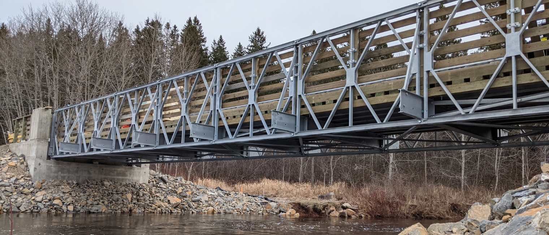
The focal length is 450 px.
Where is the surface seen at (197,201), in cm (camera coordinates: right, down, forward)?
(-525, 570, 3086)

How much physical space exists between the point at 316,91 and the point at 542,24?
601cm

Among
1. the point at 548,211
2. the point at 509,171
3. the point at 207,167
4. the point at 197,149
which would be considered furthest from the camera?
the point at 207,167

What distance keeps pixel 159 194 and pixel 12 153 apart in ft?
31.7

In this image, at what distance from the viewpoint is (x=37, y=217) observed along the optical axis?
2184 cm

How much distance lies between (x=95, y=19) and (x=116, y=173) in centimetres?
1836

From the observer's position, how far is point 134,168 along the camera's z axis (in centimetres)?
3072

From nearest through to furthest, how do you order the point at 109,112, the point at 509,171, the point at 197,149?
the point at 197,149 → the point at 109,112 → the point at 509,171

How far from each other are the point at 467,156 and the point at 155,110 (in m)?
29.6

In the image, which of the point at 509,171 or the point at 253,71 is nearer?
the point at 253,71

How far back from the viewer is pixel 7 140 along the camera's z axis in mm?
48688

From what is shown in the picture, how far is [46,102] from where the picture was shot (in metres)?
46.5

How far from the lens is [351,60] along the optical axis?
1220 centimetres

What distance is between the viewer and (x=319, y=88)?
13.2 metres

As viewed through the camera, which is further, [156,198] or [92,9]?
[92,9]

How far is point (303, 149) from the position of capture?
57.8 feet

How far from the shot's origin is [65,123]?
87.9 feet

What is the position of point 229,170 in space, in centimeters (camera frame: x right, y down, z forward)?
(-541, 642, 5491)

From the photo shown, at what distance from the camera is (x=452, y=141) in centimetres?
1344

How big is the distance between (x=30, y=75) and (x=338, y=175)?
109 ft

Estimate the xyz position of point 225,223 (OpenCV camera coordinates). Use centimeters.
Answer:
(-242, 522, 2222)

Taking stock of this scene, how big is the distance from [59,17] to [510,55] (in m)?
41.6

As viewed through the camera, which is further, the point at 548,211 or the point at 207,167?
the point at 207,167
